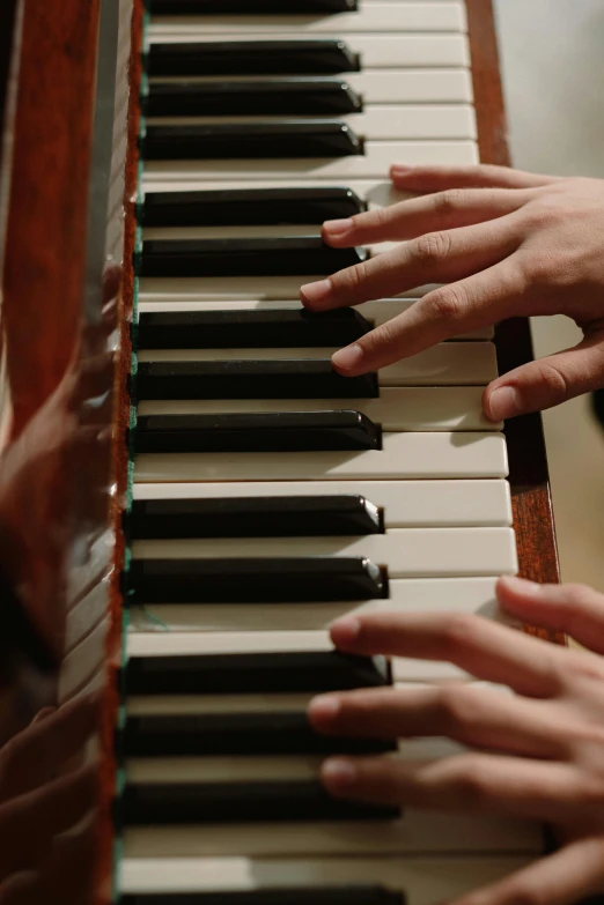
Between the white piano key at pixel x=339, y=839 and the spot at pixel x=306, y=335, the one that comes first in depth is the white piano key at pixel x=339, y=839.
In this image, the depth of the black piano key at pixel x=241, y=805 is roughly 41 centimeters.
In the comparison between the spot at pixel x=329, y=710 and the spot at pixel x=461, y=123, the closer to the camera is the spot at pixel x=329, y=710.
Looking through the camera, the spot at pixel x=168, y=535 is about 45 centimeters away.
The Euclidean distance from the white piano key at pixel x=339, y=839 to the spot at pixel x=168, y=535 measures 13 centimeters.
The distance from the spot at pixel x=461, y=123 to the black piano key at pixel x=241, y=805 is 31 centimeters.
